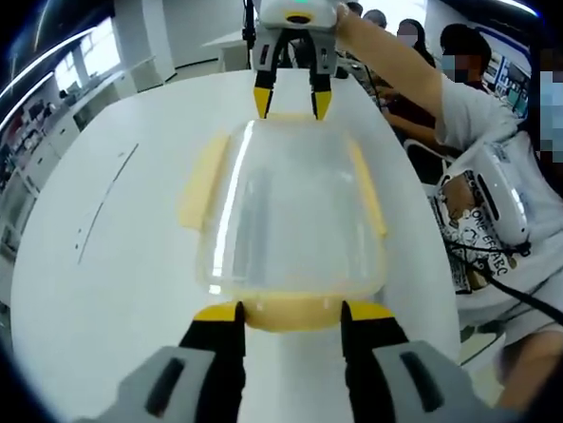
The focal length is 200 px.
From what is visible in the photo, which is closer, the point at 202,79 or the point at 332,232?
the point at 332,232

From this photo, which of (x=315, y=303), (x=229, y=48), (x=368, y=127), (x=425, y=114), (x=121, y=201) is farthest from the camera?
(x=229, y=48)

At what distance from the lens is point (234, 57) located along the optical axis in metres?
1.709

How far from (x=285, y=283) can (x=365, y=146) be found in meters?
0.274

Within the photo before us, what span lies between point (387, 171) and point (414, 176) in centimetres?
5.3

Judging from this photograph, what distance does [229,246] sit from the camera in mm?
196

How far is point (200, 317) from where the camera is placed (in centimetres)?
8.5

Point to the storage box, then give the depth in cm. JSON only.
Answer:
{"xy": [290, 216], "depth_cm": 21.7}

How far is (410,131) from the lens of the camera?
0.571 meters

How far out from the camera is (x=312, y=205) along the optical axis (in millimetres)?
222

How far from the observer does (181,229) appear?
236 mm

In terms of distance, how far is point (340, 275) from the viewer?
0.583ft

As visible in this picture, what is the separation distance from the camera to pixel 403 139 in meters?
0.601

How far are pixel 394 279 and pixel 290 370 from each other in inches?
5.85

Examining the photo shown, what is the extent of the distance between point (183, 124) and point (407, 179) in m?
0.464

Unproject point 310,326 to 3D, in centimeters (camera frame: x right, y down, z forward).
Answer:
(1.7, 6.9, 10.6)

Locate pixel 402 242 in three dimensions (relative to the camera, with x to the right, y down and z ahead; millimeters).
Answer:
(151, 40, 217)

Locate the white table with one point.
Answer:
(104, 267)

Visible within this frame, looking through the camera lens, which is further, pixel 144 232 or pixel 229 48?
pixel 229 48
